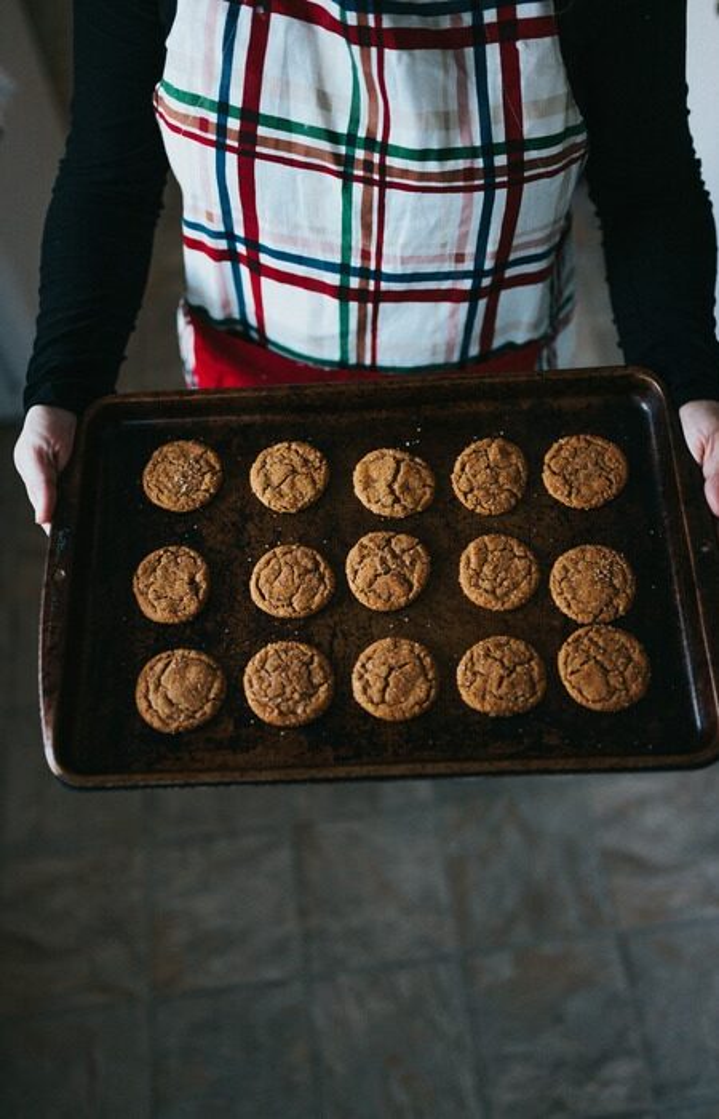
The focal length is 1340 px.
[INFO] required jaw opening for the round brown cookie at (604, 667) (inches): 2.5
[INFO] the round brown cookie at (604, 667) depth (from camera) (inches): 35.1
